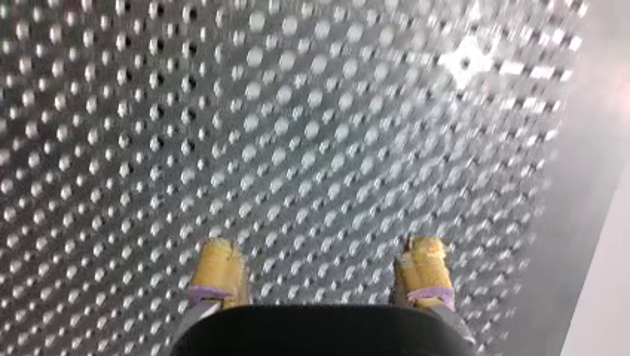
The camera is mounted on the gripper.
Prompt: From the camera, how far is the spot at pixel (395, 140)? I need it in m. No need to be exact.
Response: 0.29 m

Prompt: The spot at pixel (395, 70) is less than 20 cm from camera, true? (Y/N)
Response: N

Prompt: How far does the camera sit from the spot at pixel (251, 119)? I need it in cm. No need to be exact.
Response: 29 cm

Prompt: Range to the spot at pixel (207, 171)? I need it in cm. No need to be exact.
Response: 30 cm

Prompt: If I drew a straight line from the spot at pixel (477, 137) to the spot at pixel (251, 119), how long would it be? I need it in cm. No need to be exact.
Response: 15 cm

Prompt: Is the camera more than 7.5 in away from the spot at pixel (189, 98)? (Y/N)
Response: Y

